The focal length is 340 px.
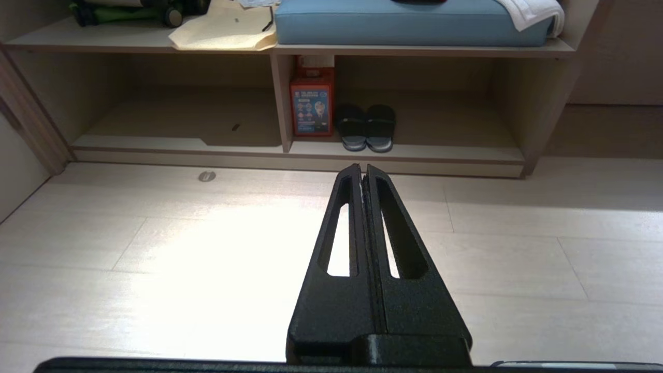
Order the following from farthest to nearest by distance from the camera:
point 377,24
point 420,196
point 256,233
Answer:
point 420,196
point 256,233
point 377,24

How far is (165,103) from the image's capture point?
4.597ft

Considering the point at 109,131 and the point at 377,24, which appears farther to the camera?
the point at 109,131

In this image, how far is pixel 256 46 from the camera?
0.884m

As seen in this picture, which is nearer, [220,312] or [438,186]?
[220,312]

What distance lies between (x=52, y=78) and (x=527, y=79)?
1.576 meters

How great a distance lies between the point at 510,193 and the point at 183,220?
1.035 m

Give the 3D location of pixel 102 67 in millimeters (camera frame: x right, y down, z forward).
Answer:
(-910, -484, 1321)

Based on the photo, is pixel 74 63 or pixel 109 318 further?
pixel 74 63

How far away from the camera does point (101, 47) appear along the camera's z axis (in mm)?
943

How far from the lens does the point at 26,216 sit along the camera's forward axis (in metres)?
1.037

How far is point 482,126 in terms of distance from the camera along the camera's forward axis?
1239 mm

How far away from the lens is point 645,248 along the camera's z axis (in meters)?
0.916

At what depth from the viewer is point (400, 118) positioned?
50.91 inches

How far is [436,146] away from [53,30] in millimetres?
1281

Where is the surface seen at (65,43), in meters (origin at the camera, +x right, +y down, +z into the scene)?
(-0.772, -0.422, 0.965)

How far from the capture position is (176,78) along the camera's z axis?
150.8 centimetres

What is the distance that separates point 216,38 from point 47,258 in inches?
30.22

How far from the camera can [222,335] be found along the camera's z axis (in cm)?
75.5

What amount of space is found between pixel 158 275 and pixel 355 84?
42.19 inches

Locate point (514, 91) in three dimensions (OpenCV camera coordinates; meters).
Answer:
(0.639, -0.346, 1.183)

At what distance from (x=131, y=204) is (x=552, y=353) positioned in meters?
1.210

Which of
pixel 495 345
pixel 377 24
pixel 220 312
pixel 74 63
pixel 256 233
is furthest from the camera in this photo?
pixel 74 63
